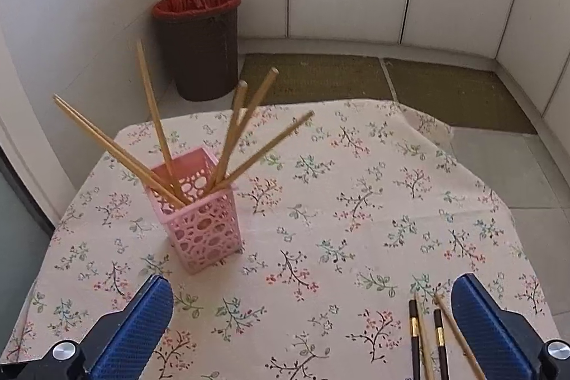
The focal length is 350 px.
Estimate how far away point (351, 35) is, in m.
1.14
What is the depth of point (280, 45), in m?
1.18
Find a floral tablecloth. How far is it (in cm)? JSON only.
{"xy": [314, 209], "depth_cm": 41.7}
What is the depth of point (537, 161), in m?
0.90
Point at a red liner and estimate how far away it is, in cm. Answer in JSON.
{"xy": [195, 4], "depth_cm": 94.7}
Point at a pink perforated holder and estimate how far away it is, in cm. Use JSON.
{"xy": [202, 209], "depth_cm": 29.8}
